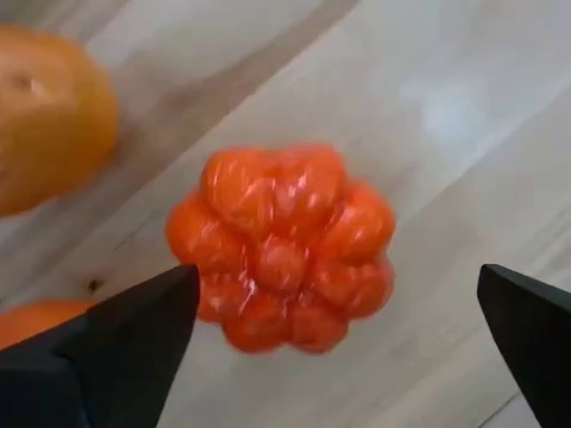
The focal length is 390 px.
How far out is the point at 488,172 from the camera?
0.577 ft

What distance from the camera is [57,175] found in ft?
0.44

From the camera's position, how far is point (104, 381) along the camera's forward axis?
0.07 metres

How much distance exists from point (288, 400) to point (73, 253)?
0.399ft

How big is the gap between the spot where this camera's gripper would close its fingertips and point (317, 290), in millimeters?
17

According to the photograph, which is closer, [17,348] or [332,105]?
[17,348]

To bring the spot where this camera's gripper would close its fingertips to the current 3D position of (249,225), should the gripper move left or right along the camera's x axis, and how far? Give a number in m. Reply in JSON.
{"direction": "left", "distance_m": 0.028}

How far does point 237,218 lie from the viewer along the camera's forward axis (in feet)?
0.40

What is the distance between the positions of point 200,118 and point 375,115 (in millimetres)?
76

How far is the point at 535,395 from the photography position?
0.08 meters

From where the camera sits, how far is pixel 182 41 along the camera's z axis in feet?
0.53

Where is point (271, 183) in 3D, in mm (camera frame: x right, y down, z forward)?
(-4, -10, 122)

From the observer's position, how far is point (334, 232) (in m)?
0.12

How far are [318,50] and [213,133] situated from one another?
0.06 meters

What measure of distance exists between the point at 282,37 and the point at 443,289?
13.8 centimetres

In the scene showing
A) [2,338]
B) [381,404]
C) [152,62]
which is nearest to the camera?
[2,338]

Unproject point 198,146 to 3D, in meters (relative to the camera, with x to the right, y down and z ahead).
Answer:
(-0.037, -0.029, 0.170)

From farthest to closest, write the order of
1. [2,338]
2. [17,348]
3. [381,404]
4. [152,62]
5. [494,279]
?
[381,404] > [152,62] > [2,338] > [494,279] > [17,348]

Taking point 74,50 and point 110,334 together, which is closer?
point 110,334

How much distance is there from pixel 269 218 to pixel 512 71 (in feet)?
0.45

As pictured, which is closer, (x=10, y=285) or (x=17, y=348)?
(x=17, y=348)

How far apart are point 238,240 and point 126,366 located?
0.189 ft

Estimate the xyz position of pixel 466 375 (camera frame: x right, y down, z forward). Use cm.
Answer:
(9.4, 8.3, 19.2)

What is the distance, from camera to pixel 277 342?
5.08 inches

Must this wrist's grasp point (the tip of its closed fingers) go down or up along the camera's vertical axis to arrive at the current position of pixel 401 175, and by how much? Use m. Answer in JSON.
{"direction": "up", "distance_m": 0.038}

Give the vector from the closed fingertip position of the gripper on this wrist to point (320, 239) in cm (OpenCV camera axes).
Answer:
(-0.5, -1.2, 1.4)

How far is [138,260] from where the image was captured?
176mm
